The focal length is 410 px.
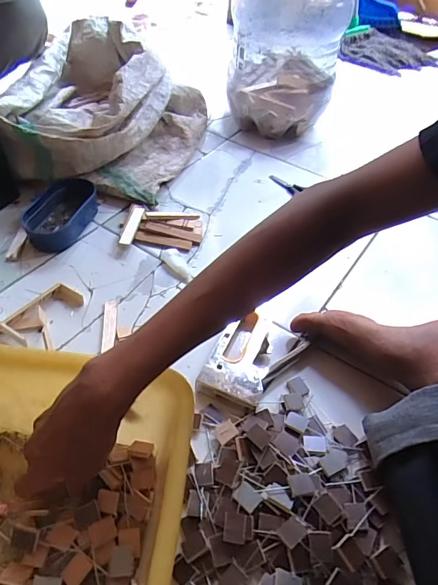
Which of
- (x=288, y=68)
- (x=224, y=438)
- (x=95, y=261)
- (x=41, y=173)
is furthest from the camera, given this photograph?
(x=288, y=68)

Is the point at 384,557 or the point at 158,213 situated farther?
the point at 158,213

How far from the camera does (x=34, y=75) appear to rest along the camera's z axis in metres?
0.80

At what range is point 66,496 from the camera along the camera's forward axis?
415 millimetres

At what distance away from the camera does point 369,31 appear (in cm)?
134.8

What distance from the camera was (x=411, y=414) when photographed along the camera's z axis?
42.5 cm

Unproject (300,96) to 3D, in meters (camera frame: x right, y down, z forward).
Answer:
(0.174, -0.418, 0.885)

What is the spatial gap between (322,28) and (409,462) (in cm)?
74.9

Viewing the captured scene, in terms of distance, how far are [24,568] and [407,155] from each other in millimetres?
488

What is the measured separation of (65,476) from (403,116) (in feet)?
4.65

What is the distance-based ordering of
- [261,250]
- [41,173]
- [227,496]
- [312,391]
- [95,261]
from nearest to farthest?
1. [261,250]
2. [227,496]
3. [312,391]
4. [95,261]
5. [41,173]

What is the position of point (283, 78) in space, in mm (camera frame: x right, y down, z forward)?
(137, -455, 882)

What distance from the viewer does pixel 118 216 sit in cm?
73.7

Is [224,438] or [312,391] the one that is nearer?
[224,438]

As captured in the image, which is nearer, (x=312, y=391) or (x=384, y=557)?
(x=384, y=557)

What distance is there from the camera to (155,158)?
832mm

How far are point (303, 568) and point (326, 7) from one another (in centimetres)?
85.6

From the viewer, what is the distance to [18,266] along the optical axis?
63.5 centimetres

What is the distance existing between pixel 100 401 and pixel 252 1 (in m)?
0.79

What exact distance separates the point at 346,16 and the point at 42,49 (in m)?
0.61

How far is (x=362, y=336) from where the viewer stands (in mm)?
513

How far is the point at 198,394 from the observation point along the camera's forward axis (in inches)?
19.88

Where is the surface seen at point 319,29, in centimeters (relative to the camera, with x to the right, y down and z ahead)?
(18.7, -48.7, 76.7)
